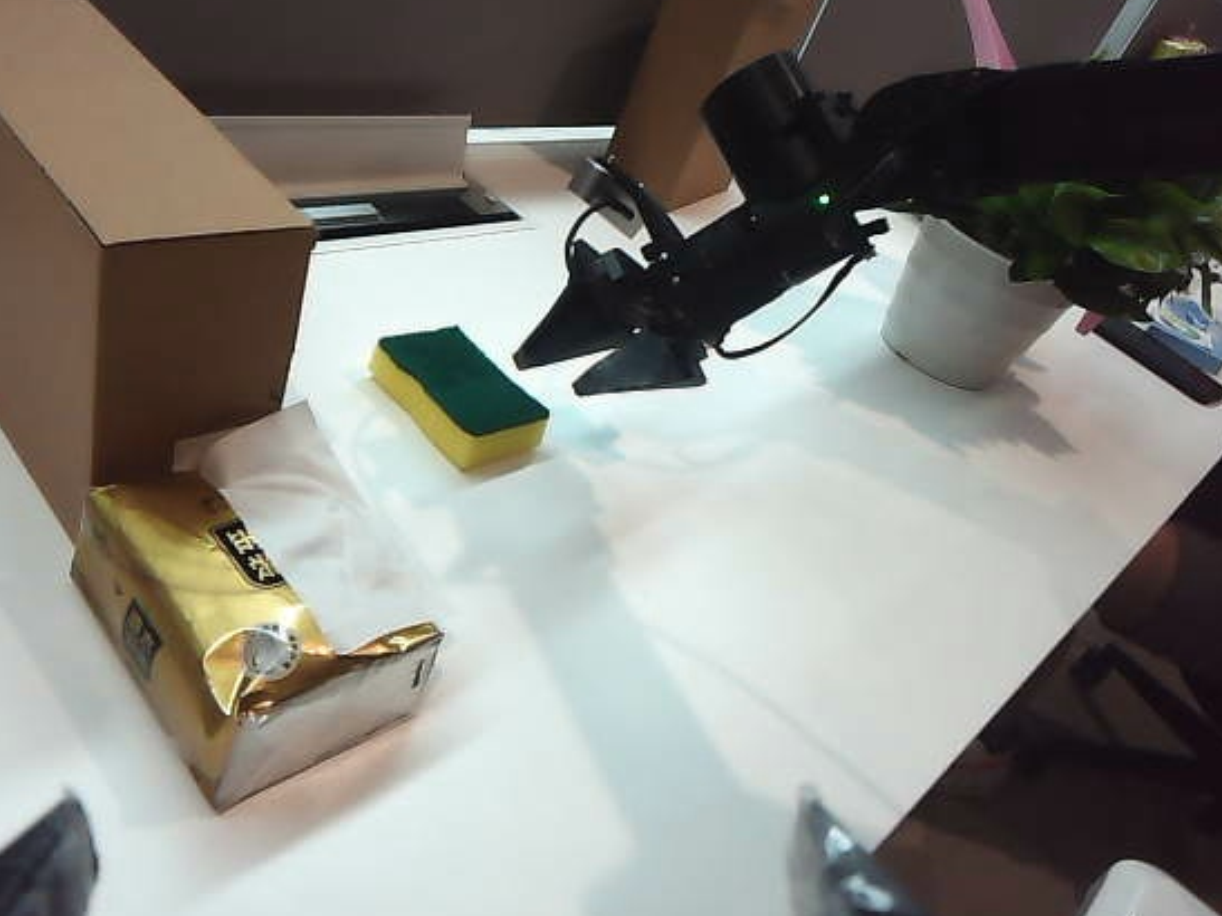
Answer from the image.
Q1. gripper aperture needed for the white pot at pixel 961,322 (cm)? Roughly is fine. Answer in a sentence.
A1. The estimated width of the white pot at pixel 961,322 is 12 cm.

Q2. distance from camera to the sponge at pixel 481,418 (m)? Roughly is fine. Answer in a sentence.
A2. From the viewpoint of this photo, the sponge at pixel 481,418 is 0.62 m away.

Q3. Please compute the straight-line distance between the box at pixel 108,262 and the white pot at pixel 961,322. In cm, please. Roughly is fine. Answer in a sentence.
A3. Measured point to point, the box at pixel 108,262 and the white pot at pixel 961,322 are 76 cm apart.

